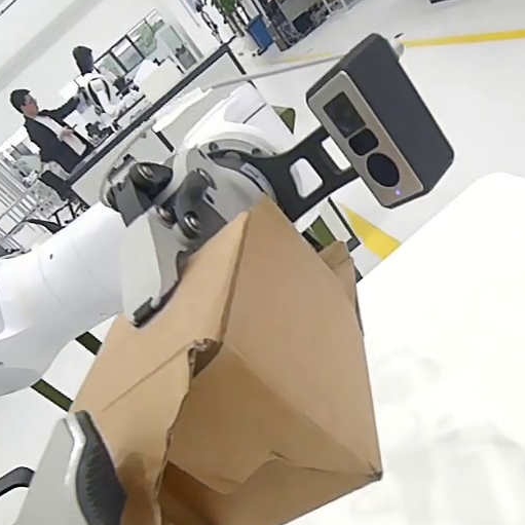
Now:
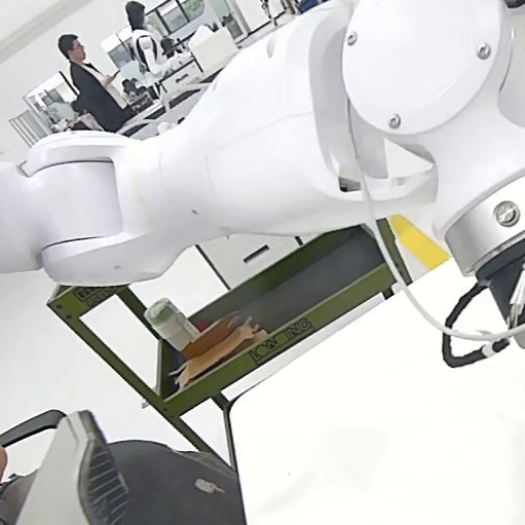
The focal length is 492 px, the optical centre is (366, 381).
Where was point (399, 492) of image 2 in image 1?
[339, 514]
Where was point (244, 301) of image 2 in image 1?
hidden
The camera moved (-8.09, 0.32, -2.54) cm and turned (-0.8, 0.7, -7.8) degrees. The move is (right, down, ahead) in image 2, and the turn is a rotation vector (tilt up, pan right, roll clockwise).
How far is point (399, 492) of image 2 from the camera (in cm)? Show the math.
Same point in image 1: (339, 514)
Lens distortion: small
With the camera's turn undone = (339, 514) rotated by (0.8, -0.7, 7.8) degrees = (316, 502)
Shift in x = 316 − 399 = -83 px
Pixels from centre = 316 − 366 = -50 px
Depth = (focal length × move right − pixels from centre × move ahead) / shift = (492 × (-8.09) − (-50) × (-2.54)) / (-83) = (-3980.28 − 127) / (-83) = -4107.28 / (-83) = 49.5 cm
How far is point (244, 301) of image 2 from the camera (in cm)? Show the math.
Same point in image 1: hidden, so can't triangulate
Depth ≈ 123.4 cm
